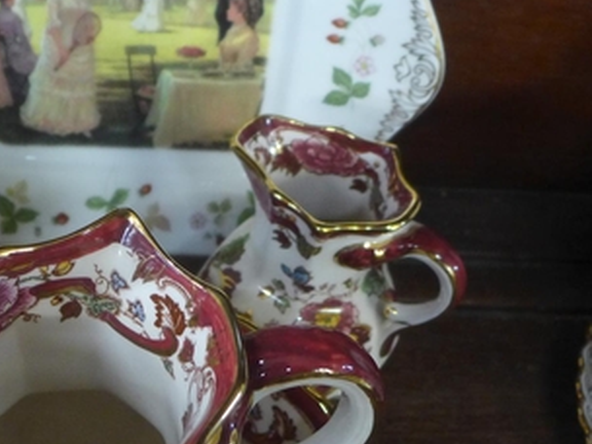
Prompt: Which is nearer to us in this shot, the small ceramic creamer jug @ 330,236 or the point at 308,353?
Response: The point at 308,353.

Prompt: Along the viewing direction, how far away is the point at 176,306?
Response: 45.1 centimeters.

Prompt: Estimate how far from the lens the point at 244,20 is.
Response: 61.5 centimeters.

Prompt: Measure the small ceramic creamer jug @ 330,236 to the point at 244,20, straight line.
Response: 12.1 centimeters.

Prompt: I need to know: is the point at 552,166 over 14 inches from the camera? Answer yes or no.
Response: Yes.

